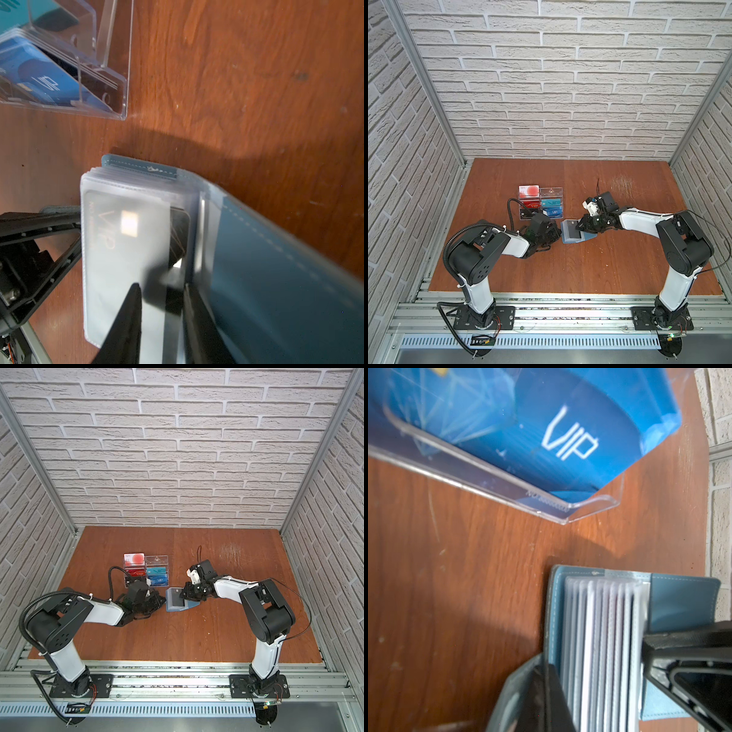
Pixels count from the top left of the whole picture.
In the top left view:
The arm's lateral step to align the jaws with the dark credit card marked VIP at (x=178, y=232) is 0.8 cm right.
